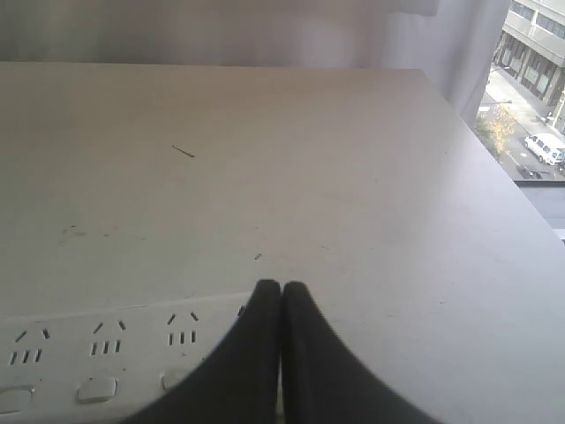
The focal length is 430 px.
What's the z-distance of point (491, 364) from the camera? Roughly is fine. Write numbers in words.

Twenty-six centimetres.

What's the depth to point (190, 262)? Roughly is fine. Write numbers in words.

Thirty-three centimetres.

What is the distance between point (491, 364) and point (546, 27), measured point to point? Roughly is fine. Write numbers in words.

One hundred ninety-nine centimetres.

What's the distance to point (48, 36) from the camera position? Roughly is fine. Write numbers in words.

Sixty-eight centimetres.

